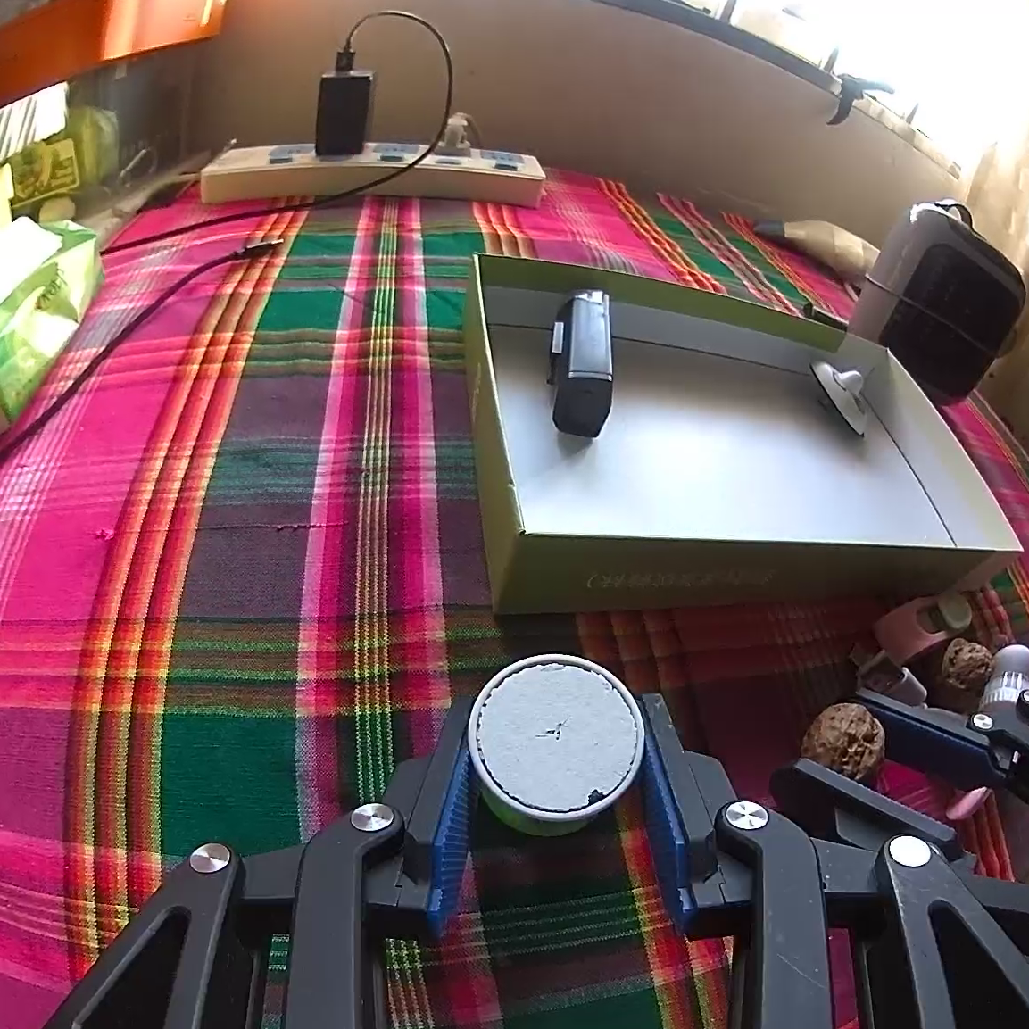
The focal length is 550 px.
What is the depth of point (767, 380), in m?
0.252
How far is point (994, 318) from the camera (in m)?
0.251
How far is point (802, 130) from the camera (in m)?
0.420
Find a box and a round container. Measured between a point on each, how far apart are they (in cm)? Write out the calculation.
Box: pixel (721, 485), depth ≈ 19.7 cm
Round container: pixel (552, 731), depth ≈ 10.1 cm
Offset in the image plane ≈ 8.8 cm
Depth offset = 19.7 - 10.1 = 9.6 cm
Distance = √(offset in the image plane² + depth offset²) = √(8.8² + 9.6²) = 13.0 cm
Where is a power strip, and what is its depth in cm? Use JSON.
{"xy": [260, 171], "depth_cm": 25.9}
